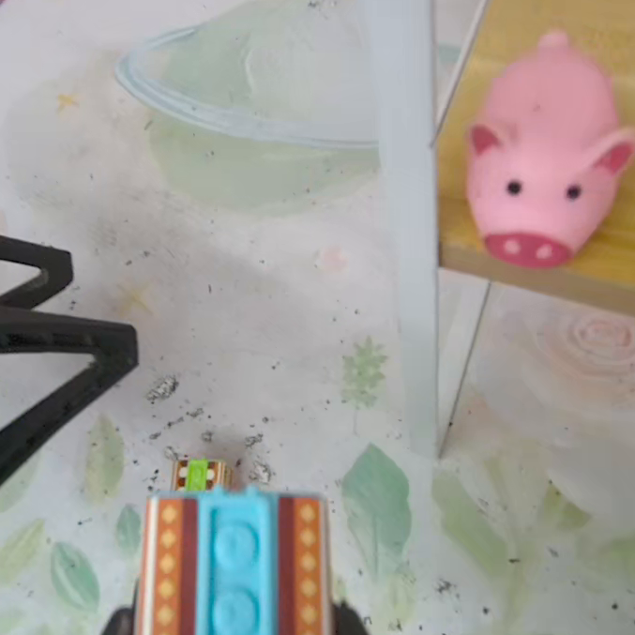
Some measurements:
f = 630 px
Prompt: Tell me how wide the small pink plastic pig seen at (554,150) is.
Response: about 3.1 cm

